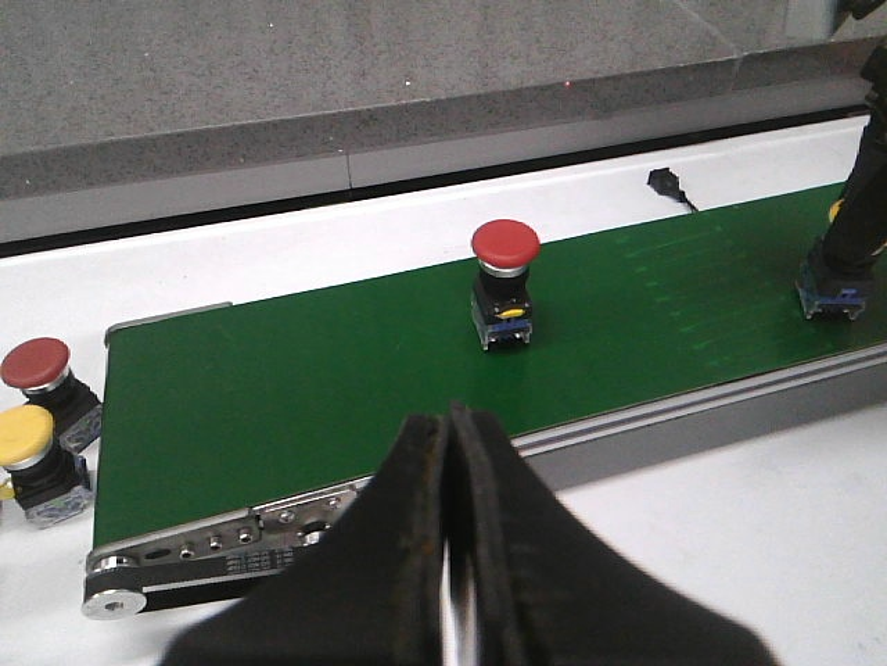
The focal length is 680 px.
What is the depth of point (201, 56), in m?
0.645
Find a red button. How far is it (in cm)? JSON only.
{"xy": [503, 243], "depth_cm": 37.2}
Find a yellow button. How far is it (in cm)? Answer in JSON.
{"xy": [25, 426], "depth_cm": 37.8}
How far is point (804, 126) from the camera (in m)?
0.715
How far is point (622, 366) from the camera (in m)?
0.411
